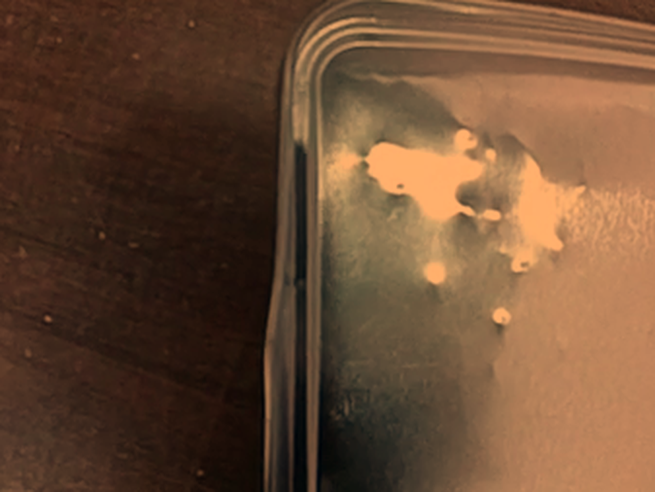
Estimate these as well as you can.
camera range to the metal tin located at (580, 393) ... 11.3 cm
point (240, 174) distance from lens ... 10.4 cm
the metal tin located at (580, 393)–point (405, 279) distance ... 4.0 cm
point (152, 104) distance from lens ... 10.1 cm
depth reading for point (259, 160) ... 10.4 cm
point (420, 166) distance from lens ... 10.7 cm
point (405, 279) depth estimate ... 10.8 cm
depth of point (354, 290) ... 10.7 cm
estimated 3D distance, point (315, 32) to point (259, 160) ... 2.3 cm
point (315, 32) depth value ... 10.4 cm
